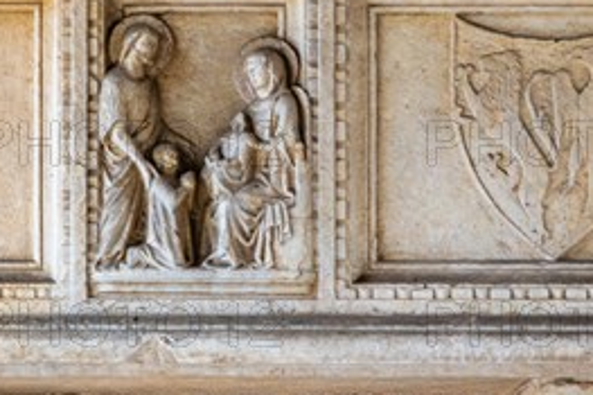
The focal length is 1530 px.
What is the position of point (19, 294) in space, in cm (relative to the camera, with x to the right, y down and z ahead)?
(-60, 21, 330)

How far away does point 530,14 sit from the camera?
136 inches

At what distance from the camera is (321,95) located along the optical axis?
338 centimetres

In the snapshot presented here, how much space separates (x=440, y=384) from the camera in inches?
141

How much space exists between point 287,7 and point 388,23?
0.23m

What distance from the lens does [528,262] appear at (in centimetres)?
341

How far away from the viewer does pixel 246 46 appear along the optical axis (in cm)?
342

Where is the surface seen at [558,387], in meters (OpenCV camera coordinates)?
(0.58, 0.42, 3.44)

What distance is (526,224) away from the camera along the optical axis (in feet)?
11.2

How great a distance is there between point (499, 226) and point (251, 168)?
1.85 ft

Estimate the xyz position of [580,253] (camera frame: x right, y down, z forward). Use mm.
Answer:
(627, 125, 3429)

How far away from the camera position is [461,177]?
3410mm

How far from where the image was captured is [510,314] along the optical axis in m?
3.35

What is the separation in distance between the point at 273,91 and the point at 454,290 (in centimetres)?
59

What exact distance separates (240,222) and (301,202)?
0.14m

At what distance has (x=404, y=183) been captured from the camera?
340 centimetres

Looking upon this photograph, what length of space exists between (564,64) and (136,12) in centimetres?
96

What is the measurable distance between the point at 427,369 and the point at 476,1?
822mm
